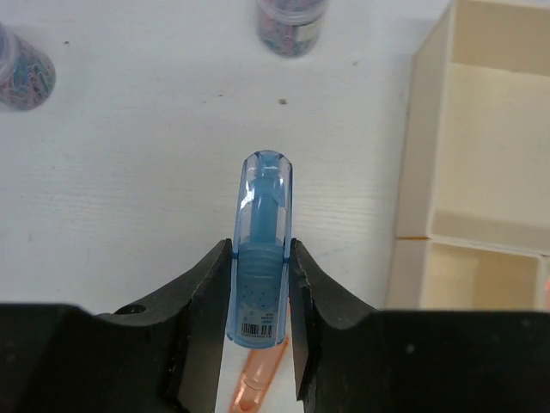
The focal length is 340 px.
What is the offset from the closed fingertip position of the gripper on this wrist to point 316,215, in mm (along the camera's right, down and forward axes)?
(42, -13, 140)

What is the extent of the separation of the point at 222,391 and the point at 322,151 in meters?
0.221

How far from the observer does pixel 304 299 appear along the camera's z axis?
0.281 feet

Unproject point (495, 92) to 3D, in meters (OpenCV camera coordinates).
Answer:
(0.193, -0.104, 0.292)

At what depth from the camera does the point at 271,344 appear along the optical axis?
5.56 inches

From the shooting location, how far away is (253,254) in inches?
5.36

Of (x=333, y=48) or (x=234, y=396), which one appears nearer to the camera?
(x=234, y=396)

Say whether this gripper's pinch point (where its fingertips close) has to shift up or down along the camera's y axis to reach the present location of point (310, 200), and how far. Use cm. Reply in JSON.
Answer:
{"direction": "up", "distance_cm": 2.6}

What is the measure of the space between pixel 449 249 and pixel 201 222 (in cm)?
21.2

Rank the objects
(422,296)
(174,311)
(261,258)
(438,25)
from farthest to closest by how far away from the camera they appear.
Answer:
(438,25)
(422,296)
(261,258)
(174,311)

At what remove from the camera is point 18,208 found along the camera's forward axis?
0.296 meters

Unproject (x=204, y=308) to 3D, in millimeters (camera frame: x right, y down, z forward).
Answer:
(-19, 25, 88)

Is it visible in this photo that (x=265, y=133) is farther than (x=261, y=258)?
Yes

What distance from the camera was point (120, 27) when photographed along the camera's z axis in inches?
12.11

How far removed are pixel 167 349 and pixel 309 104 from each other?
271mm

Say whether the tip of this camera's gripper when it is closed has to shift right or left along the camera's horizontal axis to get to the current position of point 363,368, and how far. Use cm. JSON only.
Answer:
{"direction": "right", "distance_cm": 1.8}

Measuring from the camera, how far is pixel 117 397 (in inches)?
1.90

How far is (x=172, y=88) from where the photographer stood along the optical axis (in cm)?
30.2

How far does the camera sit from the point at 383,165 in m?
0.292

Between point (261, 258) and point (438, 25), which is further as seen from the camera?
point (438, 25)

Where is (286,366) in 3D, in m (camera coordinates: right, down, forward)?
(0.009, 0.129, 0.279)

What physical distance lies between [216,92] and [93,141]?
0.391ft

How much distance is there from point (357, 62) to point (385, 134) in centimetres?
7.0

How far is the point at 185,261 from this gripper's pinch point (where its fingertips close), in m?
0.159

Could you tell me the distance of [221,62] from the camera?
0.993 ft

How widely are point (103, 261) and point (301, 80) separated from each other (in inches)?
9.28

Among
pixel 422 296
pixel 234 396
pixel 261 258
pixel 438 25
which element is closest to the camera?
pixel 261 258
